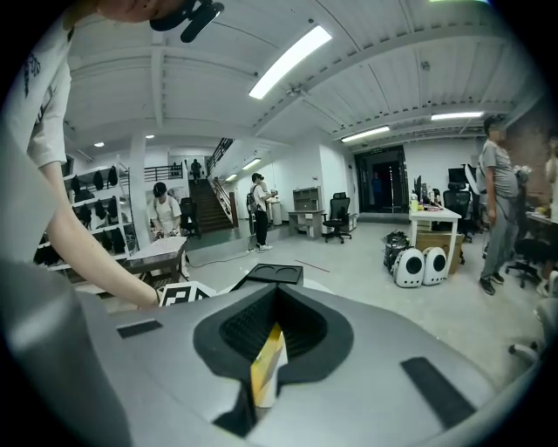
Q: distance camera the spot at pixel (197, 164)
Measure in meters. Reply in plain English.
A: In camera coordinates, the spot at pixel (197, 164) has a depth of 4.84 meters.
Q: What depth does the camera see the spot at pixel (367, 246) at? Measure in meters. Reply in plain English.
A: In this image, the depth of the spot at pixel (367, 246) is roughly 2.27 meters.
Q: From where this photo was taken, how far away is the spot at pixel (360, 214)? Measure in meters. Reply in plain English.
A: The estimated depth of the spot at pixel (360, 214) from the camera is 4.59 meters.
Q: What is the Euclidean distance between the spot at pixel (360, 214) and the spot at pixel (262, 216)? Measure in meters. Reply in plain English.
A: distance from the spot at pixel (360, 214) to the spot at pixel (262, 216) is roughly 3.92 meters
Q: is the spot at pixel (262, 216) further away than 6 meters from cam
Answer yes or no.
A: no
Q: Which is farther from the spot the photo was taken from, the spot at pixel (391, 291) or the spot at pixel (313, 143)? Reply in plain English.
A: Of the pair the spot at pixel (391, 291) and the spot at pixel (313, 143), the one farther out is the spot at pixel (313, 143).
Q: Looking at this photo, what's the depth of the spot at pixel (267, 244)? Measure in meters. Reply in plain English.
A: The image puts the spot at pixel (267, 244) at a depth of 3.03 meters.
